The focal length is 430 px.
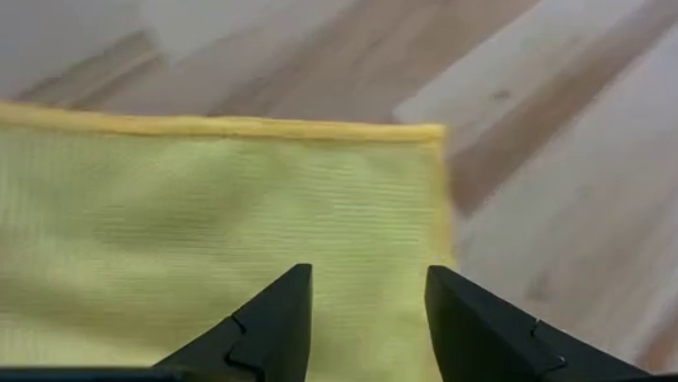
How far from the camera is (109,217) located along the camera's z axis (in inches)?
3.95

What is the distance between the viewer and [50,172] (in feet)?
0.318

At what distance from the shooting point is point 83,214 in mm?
98

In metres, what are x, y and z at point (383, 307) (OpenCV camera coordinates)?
(0.013, 0.034, 0.122)

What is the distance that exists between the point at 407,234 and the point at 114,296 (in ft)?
0.262

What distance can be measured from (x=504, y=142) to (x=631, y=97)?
7.2 cm

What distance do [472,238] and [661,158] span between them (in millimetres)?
105

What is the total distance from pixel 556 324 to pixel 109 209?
0.148 m

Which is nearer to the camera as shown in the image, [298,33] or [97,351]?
[97,351]

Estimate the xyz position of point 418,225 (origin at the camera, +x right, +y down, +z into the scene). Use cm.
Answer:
(2.4, 1.1, 13.0)

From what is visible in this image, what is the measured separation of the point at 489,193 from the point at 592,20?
89 mm

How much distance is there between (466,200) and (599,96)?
0.079m

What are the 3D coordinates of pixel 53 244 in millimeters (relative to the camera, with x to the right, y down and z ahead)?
(-65, 12, 96)

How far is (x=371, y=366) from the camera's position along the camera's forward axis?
11.8 centimetres

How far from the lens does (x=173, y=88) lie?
0.110m

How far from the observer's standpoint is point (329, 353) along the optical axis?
4.54 inches

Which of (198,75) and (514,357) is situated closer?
(514,357)

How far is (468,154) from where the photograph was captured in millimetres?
142

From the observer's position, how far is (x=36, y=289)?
9.4 centimetres

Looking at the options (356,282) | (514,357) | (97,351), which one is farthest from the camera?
(356,282)

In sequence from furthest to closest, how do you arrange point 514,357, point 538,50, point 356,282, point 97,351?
point 538,50
point 356,282
point 97,351
point 514,357

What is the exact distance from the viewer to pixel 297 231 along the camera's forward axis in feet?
0.382

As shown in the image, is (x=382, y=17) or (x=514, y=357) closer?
(x=514, y=357)
